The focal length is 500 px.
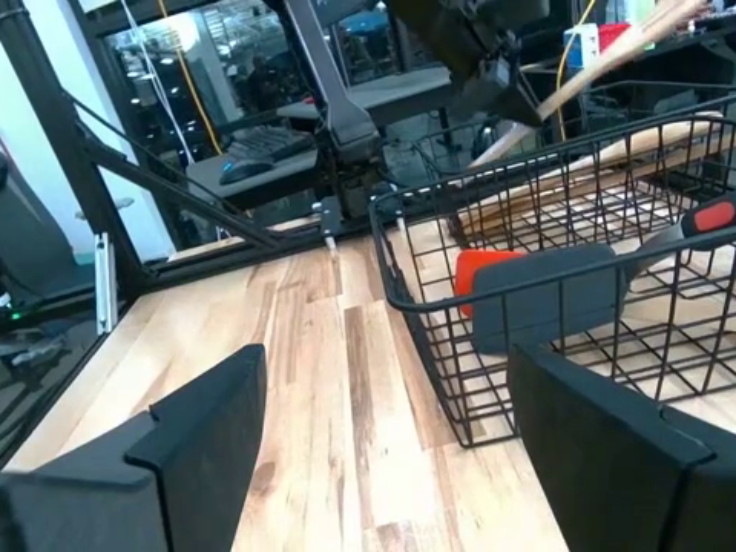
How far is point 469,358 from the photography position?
0.41m

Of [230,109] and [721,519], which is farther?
[230,109]

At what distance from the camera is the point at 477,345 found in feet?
1.35

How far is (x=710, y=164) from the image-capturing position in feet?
1.61

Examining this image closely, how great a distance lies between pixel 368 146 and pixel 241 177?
1.533 feet

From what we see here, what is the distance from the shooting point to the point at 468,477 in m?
0.30

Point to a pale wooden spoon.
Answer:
(584, 74)

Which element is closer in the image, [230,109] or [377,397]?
[377,397]

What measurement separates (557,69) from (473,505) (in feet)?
8.20

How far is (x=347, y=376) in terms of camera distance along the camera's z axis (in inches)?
16.77

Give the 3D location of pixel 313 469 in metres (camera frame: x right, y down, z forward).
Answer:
(-0.037, 0.131, 0.334)

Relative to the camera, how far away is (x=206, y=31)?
3412mm

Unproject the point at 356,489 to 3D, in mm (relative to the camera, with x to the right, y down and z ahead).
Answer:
(-8, 134, 310)

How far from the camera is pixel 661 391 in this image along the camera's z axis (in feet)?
1.06

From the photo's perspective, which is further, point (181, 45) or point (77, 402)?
point (181, 45)

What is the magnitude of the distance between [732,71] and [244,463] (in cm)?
361.4

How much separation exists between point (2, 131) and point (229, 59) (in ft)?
5.01

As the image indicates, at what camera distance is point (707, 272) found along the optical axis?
42.9 centimetres
